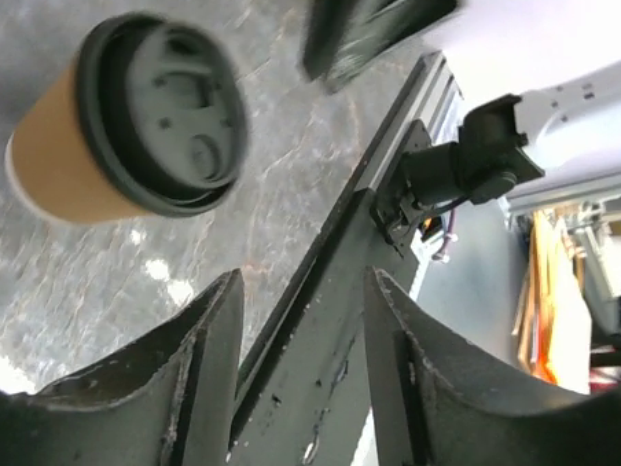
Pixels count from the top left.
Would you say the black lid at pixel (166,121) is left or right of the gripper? left
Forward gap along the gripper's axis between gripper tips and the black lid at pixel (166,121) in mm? about 83 mm
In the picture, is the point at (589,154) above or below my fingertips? above
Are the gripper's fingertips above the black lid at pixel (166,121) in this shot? no
